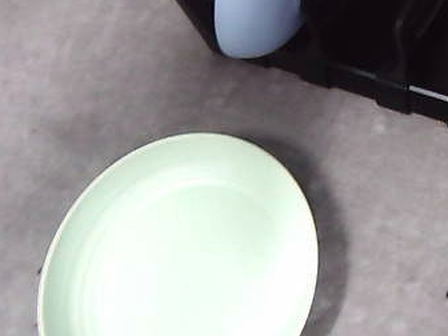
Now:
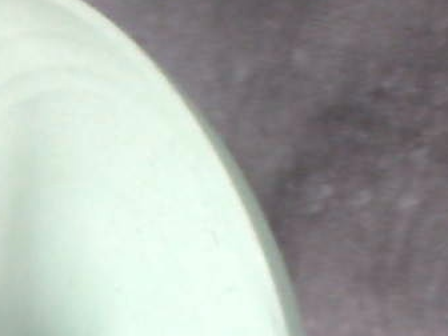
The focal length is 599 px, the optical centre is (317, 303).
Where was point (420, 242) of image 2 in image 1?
out of view
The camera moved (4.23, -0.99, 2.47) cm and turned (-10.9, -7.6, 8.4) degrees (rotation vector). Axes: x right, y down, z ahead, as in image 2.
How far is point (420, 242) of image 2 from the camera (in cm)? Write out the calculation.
Match in image 1: out of view, so can't triangulate
Depth ≈ 31.3 cm
